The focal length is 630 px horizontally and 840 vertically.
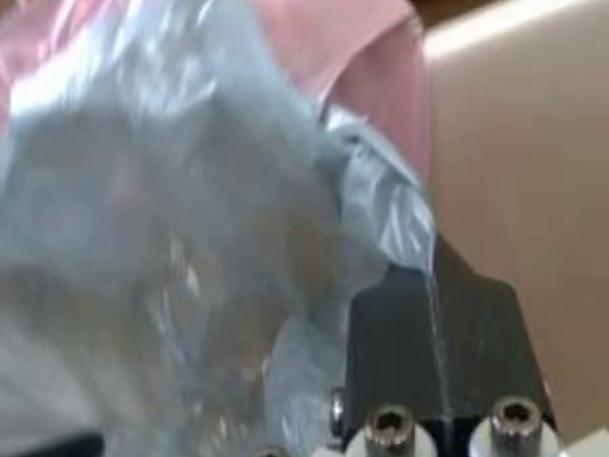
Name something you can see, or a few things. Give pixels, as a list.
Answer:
- bag (142, 177)

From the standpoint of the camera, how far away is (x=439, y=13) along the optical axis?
2.024 ft

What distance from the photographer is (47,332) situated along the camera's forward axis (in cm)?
19.2

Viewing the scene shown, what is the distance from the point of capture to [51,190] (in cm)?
16.1

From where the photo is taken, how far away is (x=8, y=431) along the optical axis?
0.201 m

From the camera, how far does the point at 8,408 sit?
0.199 m

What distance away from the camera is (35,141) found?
0.153 meters

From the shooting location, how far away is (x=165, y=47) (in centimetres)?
14.0
